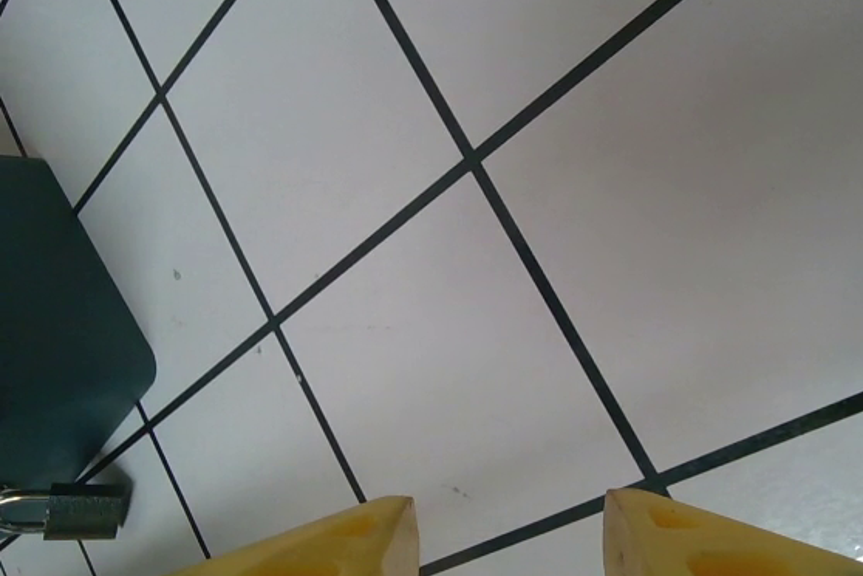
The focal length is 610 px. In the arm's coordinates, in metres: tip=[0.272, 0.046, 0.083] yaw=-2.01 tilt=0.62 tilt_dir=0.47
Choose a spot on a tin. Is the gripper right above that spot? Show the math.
Tin: pixel (54, 316)
Going straight down, the gripper lands at: (646, 406)
Offset right in the image ~ -0.221 m
Offset up in the image ~ 0.019 m
Image right, in the arm's axes = (cos(yaw), sin(yaw)) = (cos(-2.01), sin(-2.01)) = (-0.425, -0.905)
Image up, in the arm's axes = (-sin(yaw), cos(yaw)) = (0.905, -0.425)
Move = offset right * image right + offset up * image up = -0.221 * (-0.425, -0.905) + 0.019 * (0.905, -0.425) = (0.111, 0.192) m
New position = tip + move = (0.272, 0.046) + (0.111, 0.192) = (0.383, 0.238) m
Distance to move = sqrt(0.111**2 + 0.192**2) = 0.222 m
Lined up (within 0.02 m)? 0.222 >= 0.02, so no
